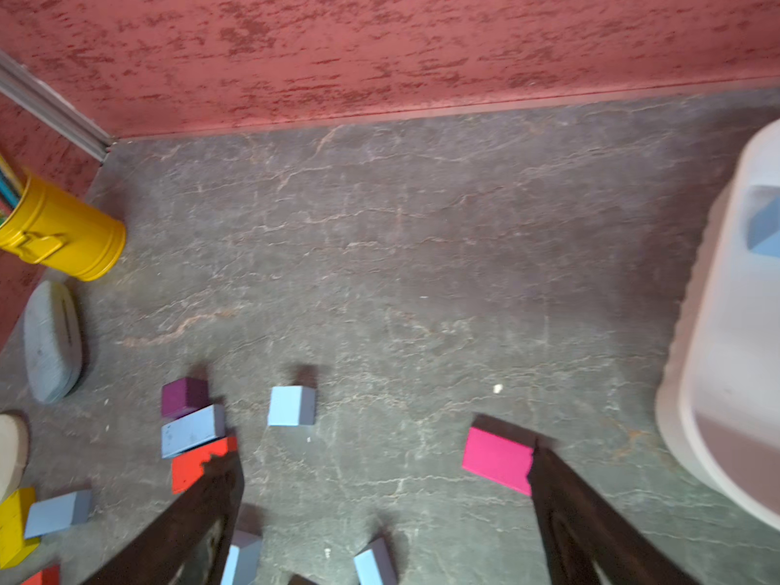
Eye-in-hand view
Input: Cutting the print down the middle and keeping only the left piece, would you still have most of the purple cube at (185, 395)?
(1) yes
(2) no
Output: (1)
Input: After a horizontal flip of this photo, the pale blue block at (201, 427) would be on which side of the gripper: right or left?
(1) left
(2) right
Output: (2)
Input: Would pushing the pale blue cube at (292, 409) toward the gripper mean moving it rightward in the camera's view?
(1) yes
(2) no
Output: (1)
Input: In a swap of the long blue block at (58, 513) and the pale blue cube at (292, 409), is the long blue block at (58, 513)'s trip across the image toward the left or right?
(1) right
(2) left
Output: (1)
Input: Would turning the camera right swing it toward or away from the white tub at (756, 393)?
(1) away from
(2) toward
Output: (2)
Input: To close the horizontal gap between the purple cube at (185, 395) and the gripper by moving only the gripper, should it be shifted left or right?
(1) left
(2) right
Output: (1)
